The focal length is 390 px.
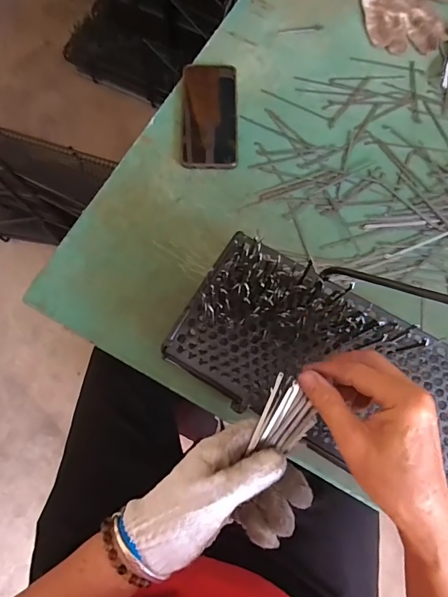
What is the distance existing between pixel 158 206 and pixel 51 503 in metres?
0.397

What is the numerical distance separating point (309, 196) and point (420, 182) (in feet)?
0.507

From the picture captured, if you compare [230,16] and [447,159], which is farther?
[230,16]

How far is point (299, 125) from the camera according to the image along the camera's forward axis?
1.776 ft

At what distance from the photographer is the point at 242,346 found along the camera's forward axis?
1.199ft

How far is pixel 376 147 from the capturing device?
53.2 cm

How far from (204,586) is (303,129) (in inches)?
21.60

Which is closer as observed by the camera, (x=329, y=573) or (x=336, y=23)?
(x=329, y=573)

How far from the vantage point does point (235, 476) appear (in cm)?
28.9

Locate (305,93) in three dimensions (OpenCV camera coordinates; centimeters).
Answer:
(11.7, -29.5, 55.9)

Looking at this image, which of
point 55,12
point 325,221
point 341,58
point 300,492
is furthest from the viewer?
point 55,12

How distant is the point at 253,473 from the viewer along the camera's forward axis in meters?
0.291

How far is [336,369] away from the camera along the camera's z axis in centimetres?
29.5

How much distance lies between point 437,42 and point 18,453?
3.997 ft

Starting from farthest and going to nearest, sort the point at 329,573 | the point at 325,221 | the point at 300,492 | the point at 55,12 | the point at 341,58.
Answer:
the point at 55,12, the point at 341,58, the point at 325,221, the point at 329,573, the point at 300,492

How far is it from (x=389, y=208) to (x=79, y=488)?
1.762 feet

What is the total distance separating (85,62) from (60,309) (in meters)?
1.202

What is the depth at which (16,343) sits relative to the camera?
1073 mm

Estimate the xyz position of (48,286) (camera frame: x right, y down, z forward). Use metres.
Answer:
(-0.209, -0.014, 0.463)

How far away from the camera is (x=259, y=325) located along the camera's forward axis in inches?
14.59

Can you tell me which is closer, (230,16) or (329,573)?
(329,573)

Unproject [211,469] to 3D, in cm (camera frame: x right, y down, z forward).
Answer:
(-0.9, 13.2, 29.9)

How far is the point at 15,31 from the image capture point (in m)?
1.739
